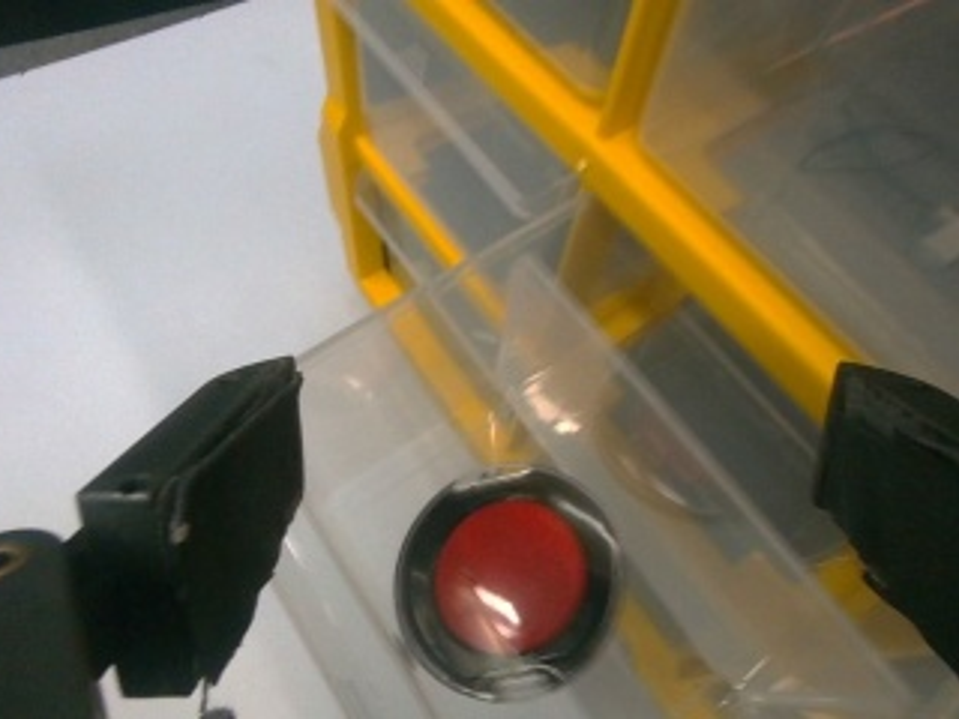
[INFO] the red disc at pixel (510, 576) measured width: 4.2 cm
